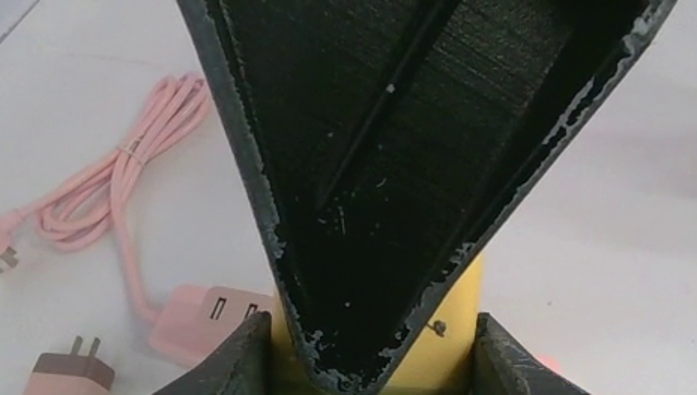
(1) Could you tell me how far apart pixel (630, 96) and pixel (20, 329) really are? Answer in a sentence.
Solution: Taking depth into account, pixel (630, 96) and pixel (20, 329) are 44.7 centimeters apart.
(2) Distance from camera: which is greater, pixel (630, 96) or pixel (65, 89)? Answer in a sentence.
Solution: Of pixel (630, 96) and pixel (65, 89), the more remote from the camera is pixel (65, 89).
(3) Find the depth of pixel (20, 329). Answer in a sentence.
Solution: The camera depth at pixel (20, 329) is 43.6 centimeters.
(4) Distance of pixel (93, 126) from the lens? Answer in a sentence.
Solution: The camera sees pixel (93, 126) at a depth of 55.0 centimeters.
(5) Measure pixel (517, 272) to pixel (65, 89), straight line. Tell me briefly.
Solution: Straight-line distance, pixel (517, 272) to pixel (65, 89): 43.2 centimeters.
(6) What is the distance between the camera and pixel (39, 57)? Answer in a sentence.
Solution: Looking through the camera, pixel (39, 57) is about 63.0 centimeters away.
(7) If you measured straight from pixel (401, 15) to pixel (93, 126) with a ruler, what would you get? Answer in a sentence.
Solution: From pixel (401, 15) to pixel (93, 126) it is 51.1 centimeters.
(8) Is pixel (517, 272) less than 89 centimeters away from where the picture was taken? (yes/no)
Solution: yes
